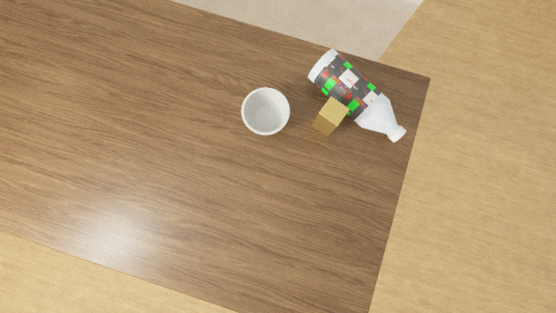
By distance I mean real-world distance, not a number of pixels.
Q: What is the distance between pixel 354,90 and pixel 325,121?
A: Approximately 7.8cm.
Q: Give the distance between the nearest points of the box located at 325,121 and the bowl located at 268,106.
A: Approximately 4.6cm.
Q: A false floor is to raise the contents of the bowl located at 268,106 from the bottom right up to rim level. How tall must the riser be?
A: Approximately 4.3cm.
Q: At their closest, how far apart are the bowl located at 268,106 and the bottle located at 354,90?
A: Approximately 6.2cm.
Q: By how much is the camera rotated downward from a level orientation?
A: Approximately 84 degrees.
